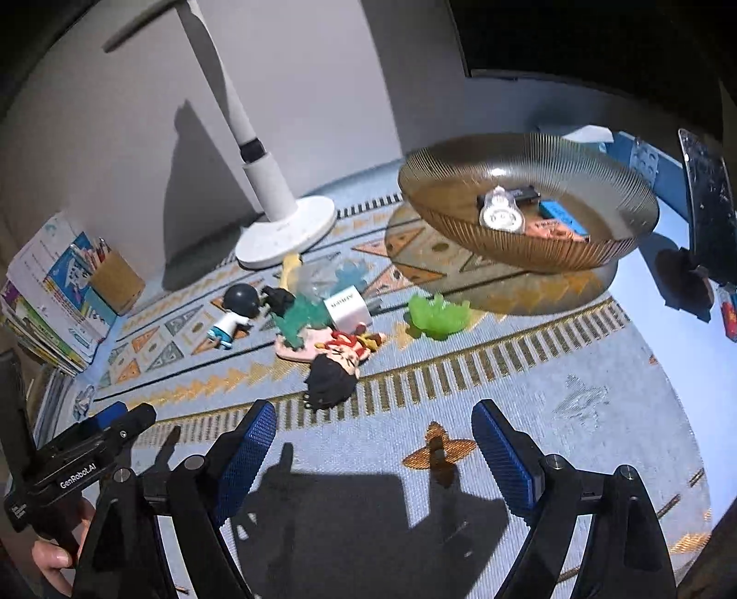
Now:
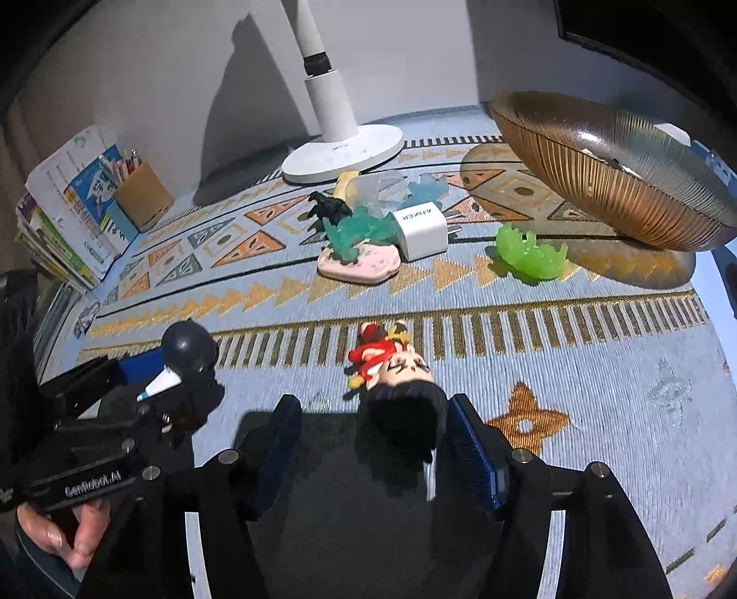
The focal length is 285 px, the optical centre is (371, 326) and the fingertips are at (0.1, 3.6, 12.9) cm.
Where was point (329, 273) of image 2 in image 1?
[284, 357]
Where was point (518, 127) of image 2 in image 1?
[414, 202]
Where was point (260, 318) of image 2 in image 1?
[238, 397]
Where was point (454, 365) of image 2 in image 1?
[382, 417]
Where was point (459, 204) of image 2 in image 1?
[383, 274]
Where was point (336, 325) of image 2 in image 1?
[295, 398]
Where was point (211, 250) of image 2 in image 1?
[189, 338]
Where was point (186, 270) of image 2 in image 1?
[170, 357]
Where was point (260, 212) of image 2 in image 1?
[224, 299]
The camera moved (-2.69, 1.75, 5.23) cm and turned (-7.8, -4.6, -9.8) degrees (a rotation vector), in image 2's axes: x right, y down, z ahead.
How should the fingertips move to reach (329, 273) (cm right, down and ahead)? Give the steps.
Match in image 1: (284, 357)
Lens distortion: small
Corrected for the turn = (284, 357) rotated by (7.8, 4.6, 9.8) degrees = (308, 305)
Parallax in y = 305 - 273 = 32 px
Pixels from centre = 305 - 326 = -21 px
Depth = (focal length · move down - pixels from centre · move ahead) / parallax = (285 · 1.75 - (-21) · 5.23) / 32 = (498.75 - (-109.83)) / 32 = 608.58 / 32 = 19.0 cm
Right of the camera = (x - centre x) · depth / focal length = (329 - 371) · 19.0 / 285 = -2.8 cm
Down from the camera = (y - centre y) · depth / focal length = (273 - 326) · 19.0 / 285 = -3.5 cm
Offset = (right, down, depth) - fingertips = (-2.8, -3.5, 19.0) - (0.1, 3.6, 12.9) = (-2.9, -7.1, 6.1) cm
If I closed now, would that point be between the fingertips? no
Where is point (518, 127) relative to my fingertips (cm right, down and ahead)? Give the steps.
Match in image 1: (414, 202)
Lens distortion: too large to triangulate
Estimated depth ≈ 13.3 cm
Right of the camera ≈ 9.6 cm
Down from the camera ≈ -13.0 cm
Offset = (right, down, depth) - fingertips = (9.6, -13.0, 13.3) - (0.1, 3.6, 12.9) = (9.5, -16.6, 0.4) cm
If I closed now, would that point be between the fingertips? no
